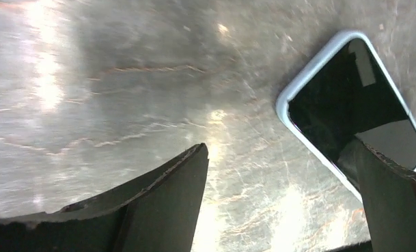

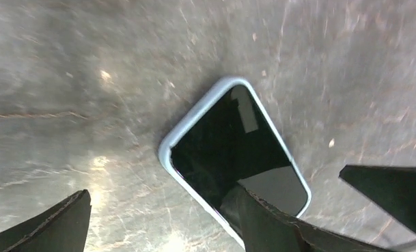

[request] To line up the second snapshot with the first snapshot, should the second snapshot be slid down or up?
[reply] up
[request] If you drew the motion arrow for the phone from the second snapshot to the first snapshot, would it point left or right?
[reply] right
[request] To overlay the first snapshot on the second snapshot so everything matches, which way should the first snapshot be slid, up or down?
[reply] down
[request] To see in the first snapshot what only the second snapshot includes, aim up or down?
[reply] up
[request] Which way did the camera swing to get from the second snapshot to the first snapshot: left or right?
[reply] left
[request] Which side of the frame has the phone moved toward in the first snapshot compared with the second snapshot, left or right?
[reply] right
